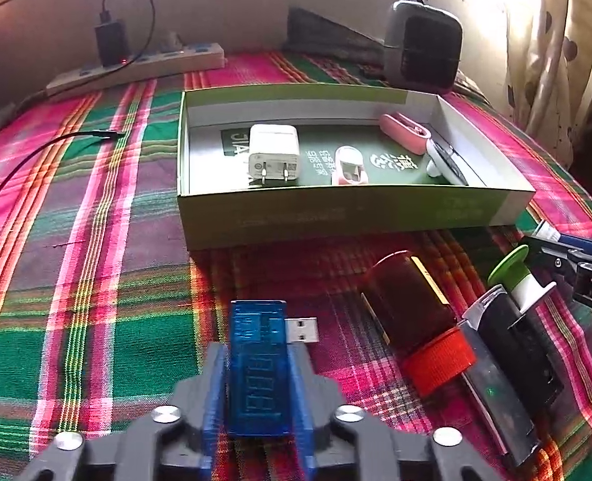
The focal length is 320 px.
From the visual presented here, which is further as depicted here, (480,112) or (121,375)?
(480,112)

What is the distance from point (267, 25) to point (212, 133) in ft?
1.18

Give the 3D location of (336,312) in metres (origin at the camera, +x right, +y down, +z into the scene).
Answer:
(0.019, 0.033, 0.146)

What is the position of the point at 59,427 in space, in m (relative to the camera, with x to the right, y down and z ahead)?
(-0.093, 0.074, 0.088)

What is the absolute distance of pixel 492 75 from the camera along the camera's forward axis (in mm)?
548

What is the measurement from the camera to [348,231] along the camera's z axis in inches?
6.95

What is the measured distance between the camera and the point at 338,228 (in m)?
0.17

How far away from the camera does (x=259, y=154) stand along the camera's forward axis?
0.20 meters

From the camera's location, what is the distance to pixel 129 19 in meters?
0.38

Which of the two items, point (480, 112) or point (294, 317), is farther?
point (480, 112)

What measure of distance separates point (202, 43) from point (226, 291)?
442 mm

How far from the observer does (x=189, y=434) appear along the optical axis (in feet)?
0.22

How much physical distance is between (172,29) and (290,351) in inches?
20.89

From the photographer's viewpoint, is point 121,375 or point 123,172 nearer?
point 121,375

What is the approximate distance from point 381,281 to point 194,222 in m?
0.09

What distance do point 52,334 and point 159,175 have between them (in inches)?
5.02

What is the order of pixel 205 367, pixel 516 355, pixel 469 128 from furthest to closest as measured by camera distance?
pixel 469 128, pixel 516 355, pixel 205 367

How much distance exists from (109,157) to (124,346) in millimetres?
168

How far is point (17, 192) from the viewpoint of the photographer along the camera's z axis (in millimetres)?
188

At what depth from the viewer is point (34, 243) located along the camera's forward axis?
0.15 meters

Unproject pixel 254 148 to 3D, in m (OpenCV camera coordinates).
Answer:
(-0.025, -0.059, 0.199)

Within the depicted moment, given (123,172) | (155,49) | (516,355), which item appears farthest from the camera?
(155,49)

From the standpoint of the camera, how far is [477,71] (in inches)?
23.64
